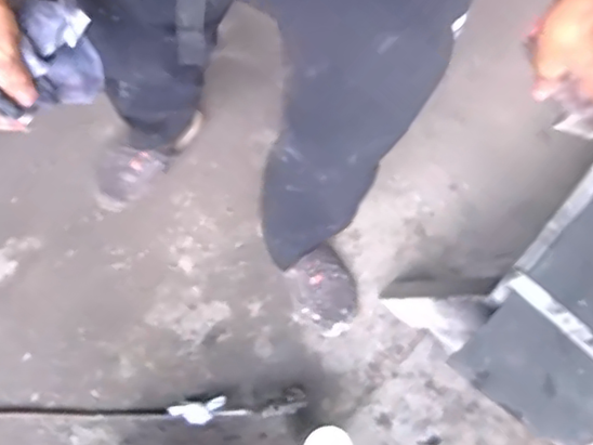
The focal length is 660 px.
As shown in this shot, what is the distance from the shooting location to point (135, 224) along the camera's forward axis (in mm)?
1248

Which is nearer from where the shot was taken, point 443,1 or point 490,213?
point 443,1

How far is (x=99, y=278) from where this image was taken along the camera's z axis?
121.2 cm

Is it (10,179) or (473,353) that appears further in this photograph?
(10,179)

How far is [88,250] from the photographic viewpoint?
1.229 metres

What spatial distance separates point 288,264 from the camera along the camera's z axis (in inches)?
45.37

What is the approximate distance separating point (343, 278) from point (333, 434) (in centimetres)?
28.9

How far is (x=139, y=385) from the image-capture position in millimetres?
1146

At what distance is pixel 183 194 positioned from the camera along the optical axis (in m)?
1.274

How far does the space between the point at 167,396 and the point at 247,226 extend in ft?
1.160

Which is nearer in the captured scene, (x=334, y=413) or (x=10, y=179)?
(x=334, y=413)

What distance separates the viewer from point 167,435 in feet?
3.622

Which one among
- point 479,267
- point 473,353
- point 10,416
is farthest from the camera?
point 479,267

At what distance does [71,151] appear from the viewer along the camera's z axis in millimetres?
1293

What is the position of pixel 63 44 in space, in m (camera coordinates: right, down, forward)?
(-0.197, -0.150, 0.547)

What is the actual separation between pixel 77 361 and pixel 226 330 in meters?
0.271

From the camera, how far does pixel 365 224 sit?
1.293 m

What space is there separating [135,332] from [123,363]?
0.188ft

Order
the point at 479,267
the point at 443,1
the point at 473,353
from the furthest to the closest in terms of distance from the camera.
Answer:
the point at 479,267, the point at 473,353, the point at 443,1

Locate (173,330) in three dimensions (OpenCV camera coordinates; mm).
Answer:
(-224, 196, 1189)

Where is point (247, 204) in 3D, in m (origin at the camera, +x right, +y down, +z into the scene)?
(-0.099, -0.036, 1.302)

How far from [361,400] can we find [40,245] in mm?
658

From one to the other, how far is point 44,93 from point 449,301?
666 mm
